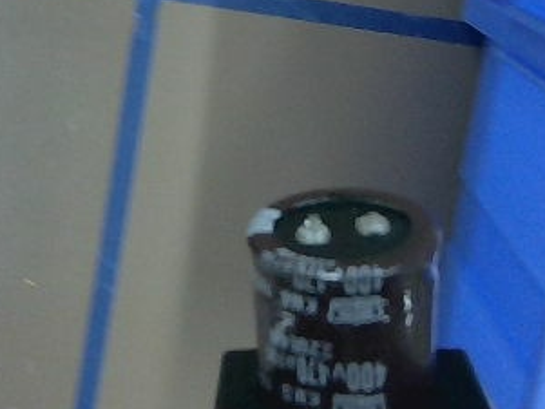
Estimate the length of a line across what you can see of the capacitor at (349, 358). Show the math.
Real size ≈ 2.7 cm
Opposite edges: (259, 358), (431, 358)
Size in the image = 431 - 259 = 172 px
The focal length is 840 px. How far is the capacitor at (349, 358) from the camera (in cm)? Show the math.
Distance from the camera = focal length * real size / size in the image = 840 * 2.7 / 172 = 13.2 cm
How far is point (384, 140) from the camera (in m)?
0.37
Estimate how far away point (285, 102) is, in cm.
36.4
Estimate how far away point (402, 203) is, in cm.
14.0
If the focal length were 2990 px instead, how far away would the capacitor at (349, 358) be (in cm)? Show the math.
Distance from the camera = focal length * real size / size in the image = 2990 * 2.7 / 172 = 46.9 cm
